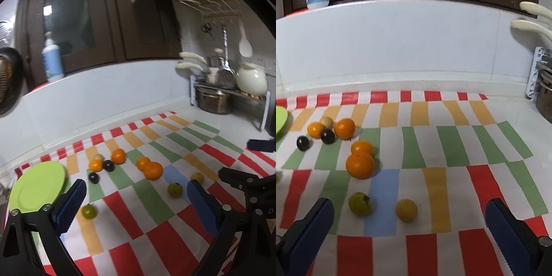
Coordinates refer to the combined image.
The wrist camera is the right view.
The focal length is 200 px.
Quick one: is the yellow fruit at <406, 210> under 4 centimetres wide?

Yes.

Estimate how far the yellow fruit at <406, 210> lies from the striped cloth at <432, 258> in the physical scene. (Unit: cm) Round it.

Approx. 6 centimetres.

Now determine: the yellow fruit at <406, 210> or the striped cloth at <432, 258>, which is farther from the camera?

The yellow fruit.

